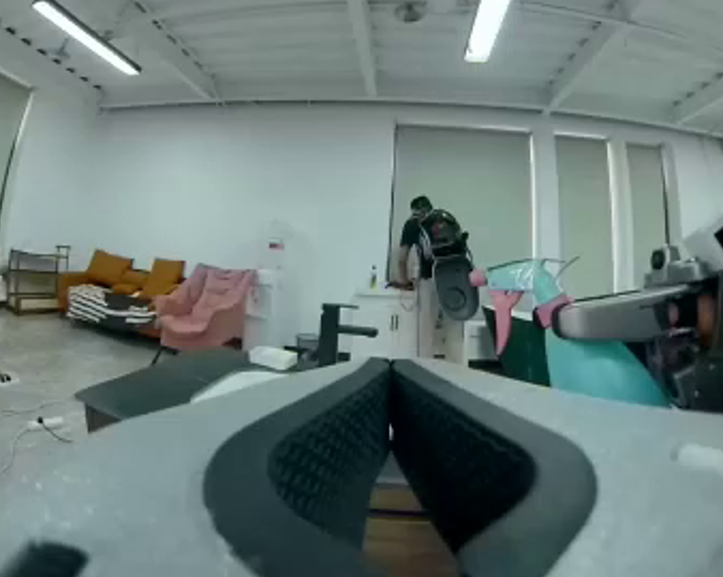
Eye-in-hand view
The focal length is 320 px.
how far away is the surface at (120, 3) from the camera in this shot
5.3 feet

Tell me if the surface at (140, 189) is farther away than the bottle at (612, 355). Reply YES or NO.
YES

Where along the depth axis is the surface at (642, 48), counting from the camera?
5.6 feet

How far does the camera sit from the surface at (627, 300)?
0.6 feet

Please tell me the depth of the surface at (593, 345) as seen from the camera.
0.6 feet

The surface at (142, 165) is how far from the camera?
11.9 feet

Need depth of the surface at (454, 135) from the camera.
10.6 feet

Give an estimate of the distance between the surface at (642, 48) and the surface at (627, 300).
11.2 feet

